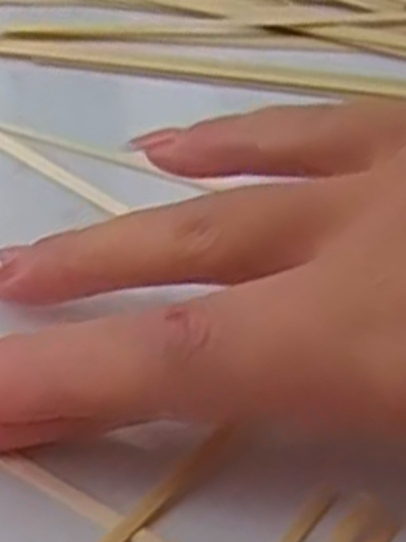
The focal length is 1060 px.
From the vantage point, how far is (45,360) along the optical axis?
0.504 feet

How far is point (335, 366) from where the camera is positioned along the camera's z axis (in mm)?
147

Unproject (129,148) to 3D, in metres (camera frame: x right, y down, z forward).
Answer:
(-0.014, -0.024, 0.209)

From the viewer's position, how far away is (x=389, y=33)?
29.7 centimetres

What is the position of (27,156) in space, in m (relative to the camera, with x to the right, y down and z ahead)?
(-0.039, -0.025, 0.236)

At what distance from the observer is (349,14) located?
30.0 centimetres

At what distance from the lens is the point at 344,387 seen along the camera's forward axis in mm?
147

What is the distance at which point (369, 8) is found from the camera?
30.3cm

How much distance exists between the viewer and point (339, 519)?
0.578 feet

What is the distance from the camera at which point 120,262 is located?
18.7 centimetres

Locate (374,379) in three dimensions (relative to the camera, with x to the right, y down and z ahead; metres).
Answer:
(0.023, 0.015, 0.146)

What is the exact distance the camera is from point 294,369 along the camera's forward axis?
14.8 cm
